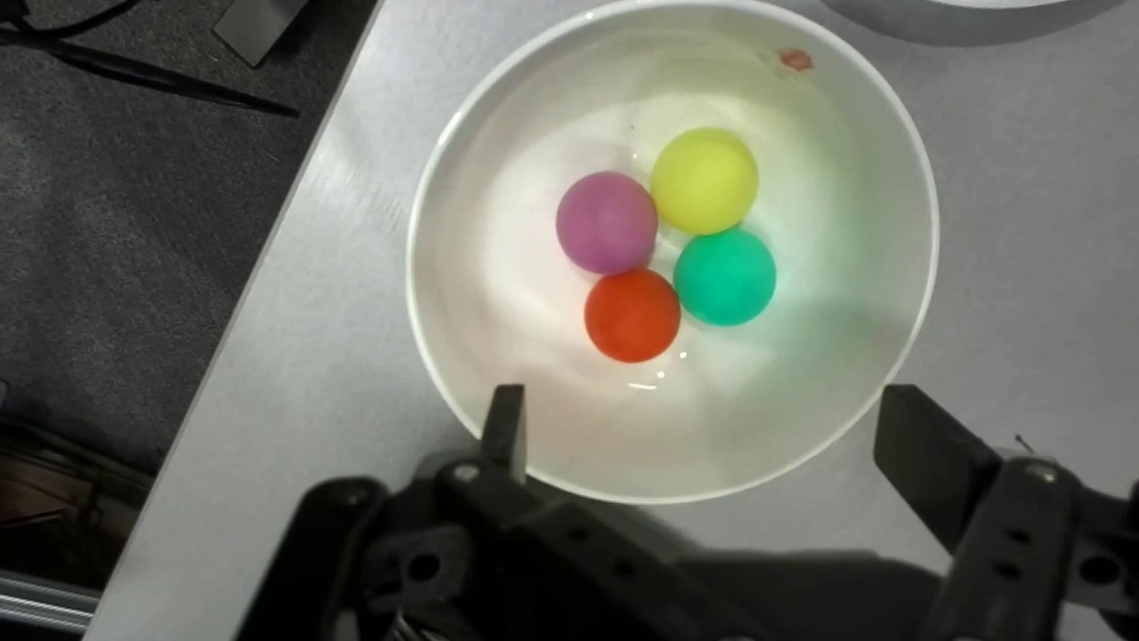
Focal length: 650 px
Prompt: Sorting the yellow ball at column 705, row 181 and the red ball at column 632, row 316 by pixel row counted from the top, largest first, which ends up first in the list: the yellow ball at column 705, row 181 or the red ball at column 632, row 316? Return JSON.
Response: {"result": "the red ball"}

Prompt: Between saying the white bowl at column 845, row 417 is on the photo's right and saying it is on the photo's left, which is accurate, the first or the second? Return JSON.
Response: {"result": "the first"}

